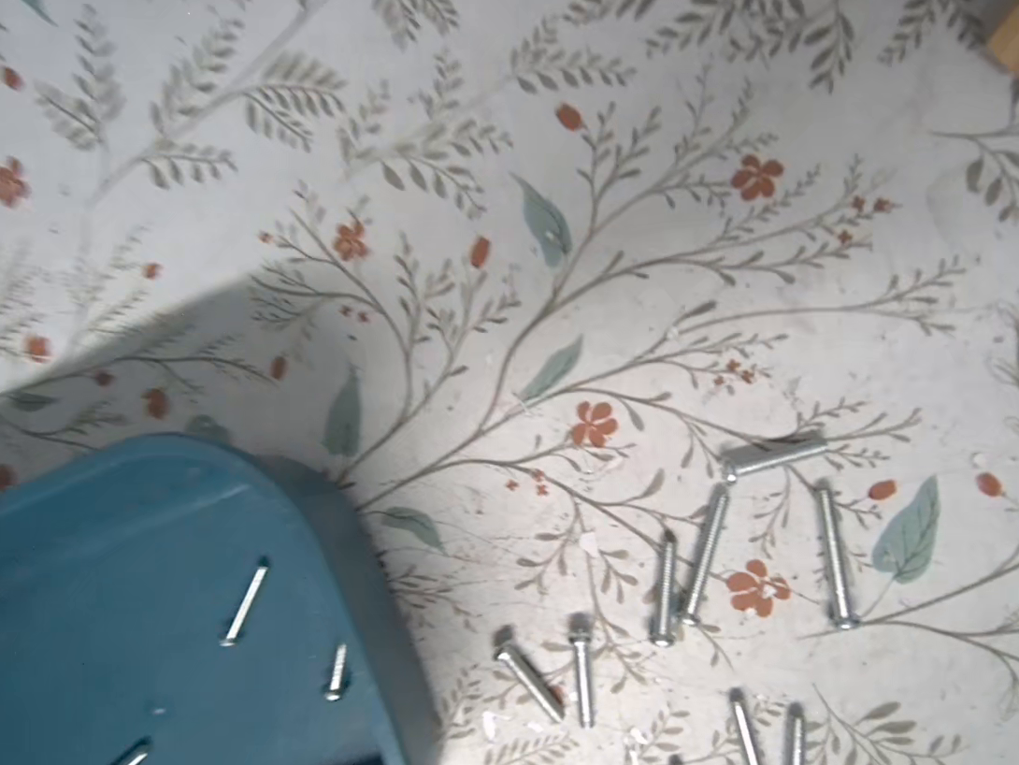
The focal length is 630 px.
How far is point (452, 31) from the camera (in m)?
0.220
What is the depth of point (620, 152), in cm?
21.4
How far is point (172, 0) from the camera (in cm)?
23.7
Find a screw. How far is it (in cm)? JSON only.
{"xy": [723, 496], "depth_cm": 21.2}
